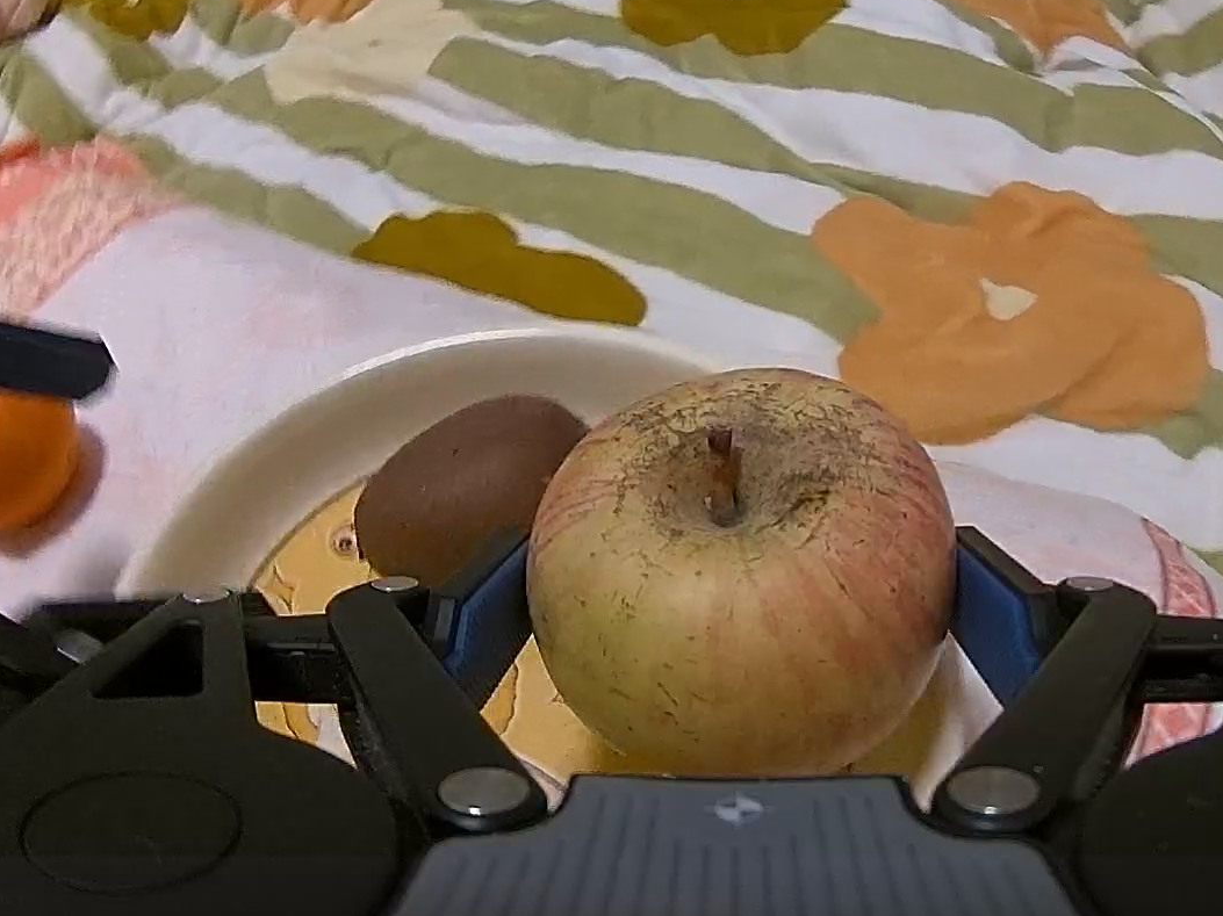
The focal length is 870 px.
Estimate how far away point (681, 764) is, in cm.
10.7
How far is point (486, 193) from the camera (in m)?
0.674
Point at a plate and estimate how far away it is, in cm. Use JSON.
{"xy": [259, 458], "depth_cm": 21.3}
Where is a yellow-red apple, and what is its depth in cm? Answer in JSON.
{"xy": [741, 574], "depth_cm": 10.6}
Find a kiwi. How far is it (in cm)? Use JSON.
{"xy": [468, 481], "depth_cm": 19.5}
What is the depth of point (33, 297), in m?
0.309
